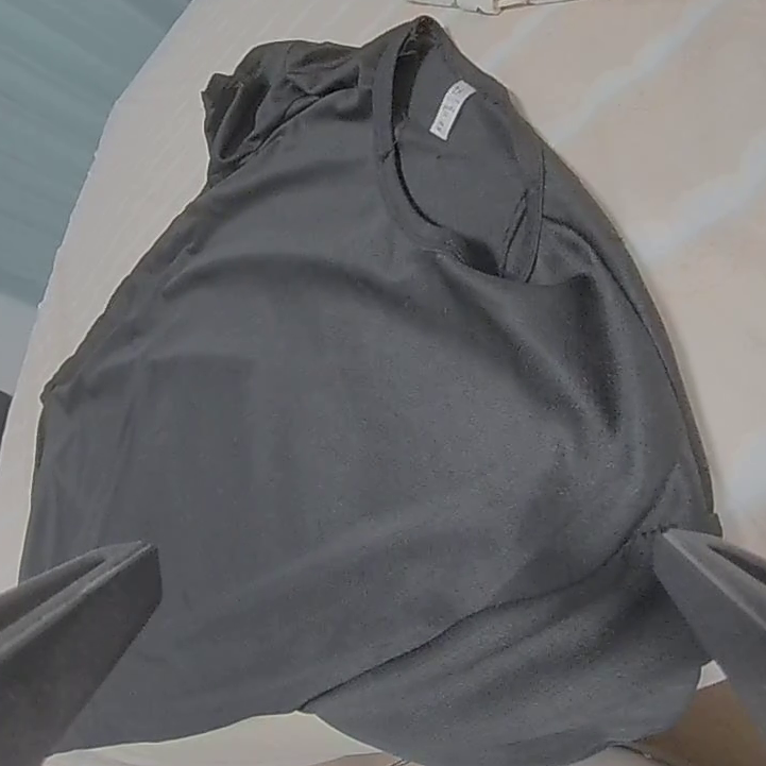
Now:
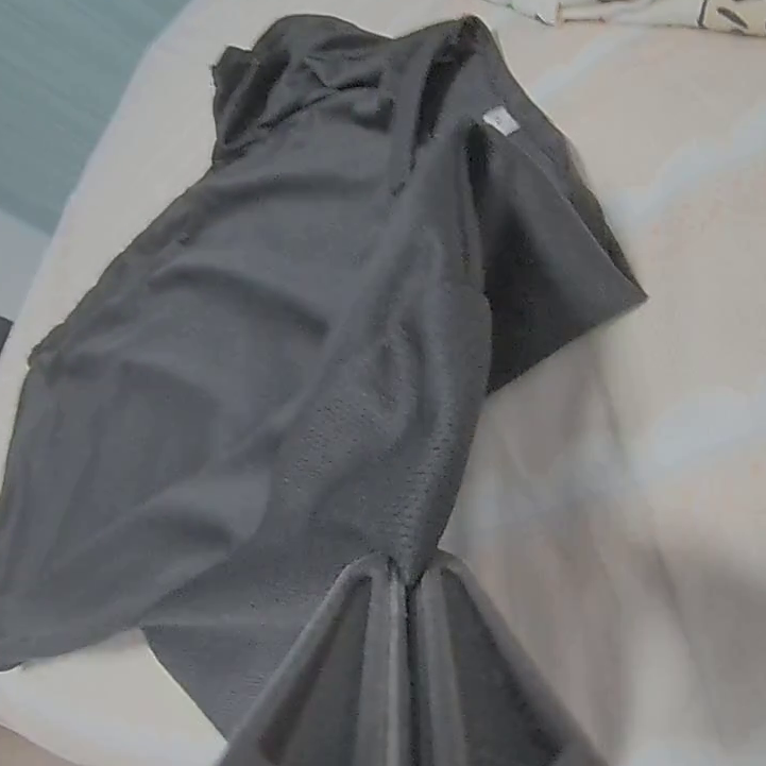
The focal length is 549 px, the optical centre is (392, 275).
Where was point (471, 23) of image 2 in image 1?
[425, 22]
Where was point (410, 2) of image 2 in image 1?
[371, 16]
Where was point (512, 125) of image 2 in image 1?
[470, 91]
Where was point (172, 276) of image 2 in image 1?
[186, 281]
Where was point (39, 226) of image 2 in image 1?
[21, 296]
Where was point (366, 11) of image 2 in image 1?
[332, 29]
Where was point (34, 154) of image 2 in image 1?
[8, 223]
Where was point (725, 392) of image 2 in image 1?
[653, 225]
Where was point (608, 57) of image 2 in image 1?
[537, 29]
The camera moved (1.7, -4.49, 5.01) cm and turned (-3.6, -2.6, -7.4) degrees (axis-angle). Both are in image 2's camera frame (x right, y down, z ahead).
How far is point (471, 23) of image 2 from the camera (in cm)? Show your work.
In image 1: (425, 22)
Lens distortion: too large to triangulate
Depth by eye ≈ 25.5 cm
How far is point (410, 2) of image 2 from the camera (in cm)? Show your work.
In image 1: (371, 16)
Lens distortion: too large to triangulate
Depth by eye ≈ 34.6 cm
